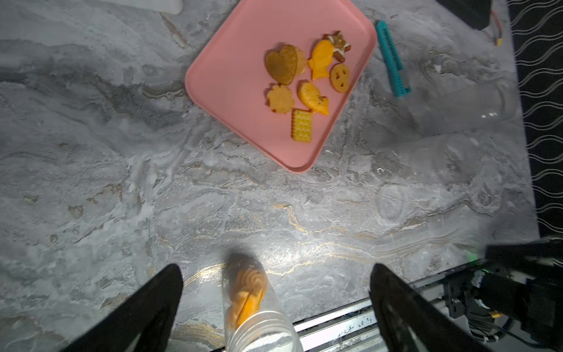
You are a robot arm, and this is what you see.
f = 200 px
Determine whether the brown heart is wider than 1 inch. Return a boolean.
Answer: True
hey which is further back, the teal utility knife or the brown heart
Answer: My answer is the teal utility knife.
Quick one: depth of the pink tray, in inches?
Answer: 11.5 inches.
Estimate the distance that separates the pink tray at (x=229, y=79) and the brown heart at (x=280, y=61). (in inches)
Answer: It comes to 3.2 inches.
